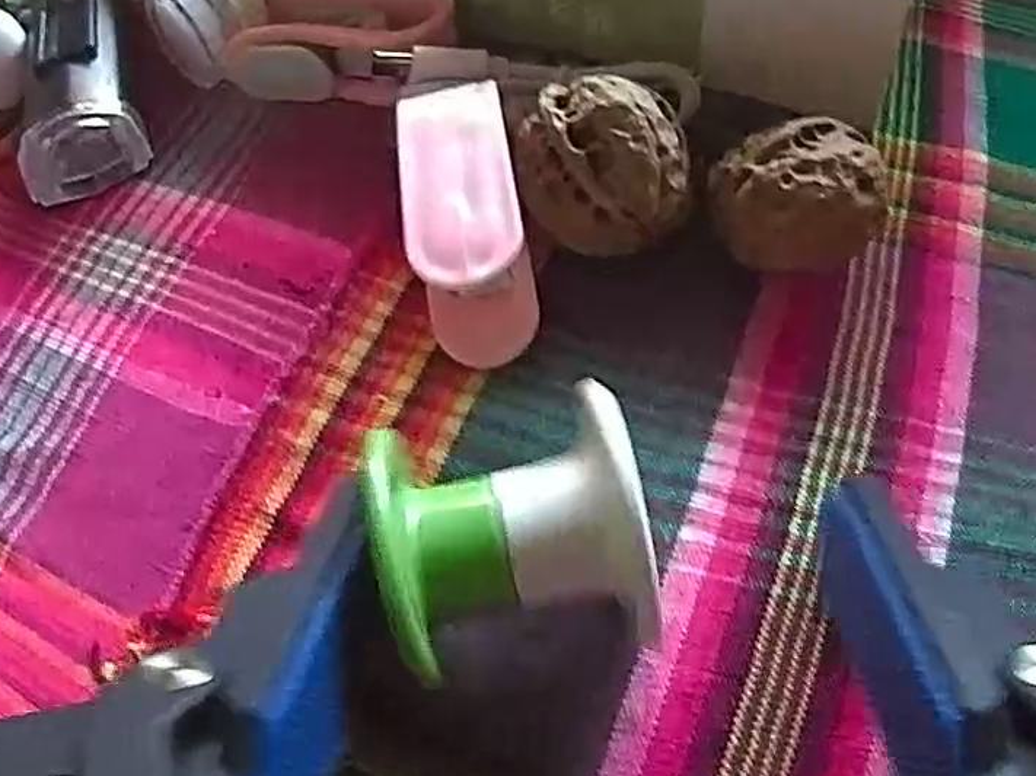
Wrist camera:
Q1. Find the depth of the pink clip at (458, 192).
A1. I'd say 13.3 centimeters.

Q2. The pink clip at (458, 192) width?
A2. Approximately 1.7 centimeters.

